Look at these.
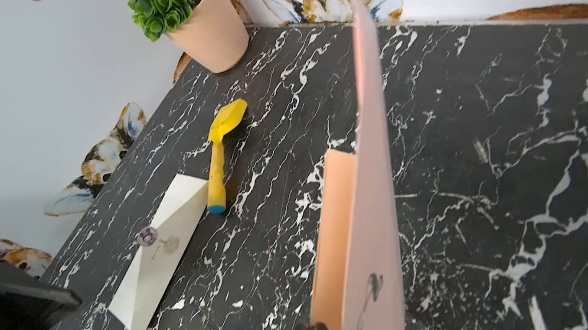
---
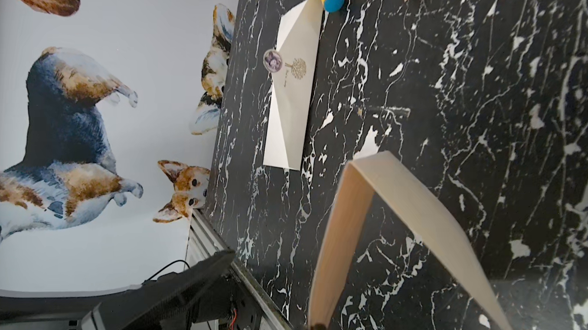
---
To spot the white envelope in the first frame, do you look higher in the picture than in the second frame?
No.

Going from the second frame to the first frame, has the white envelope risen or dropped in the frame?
Dropped.

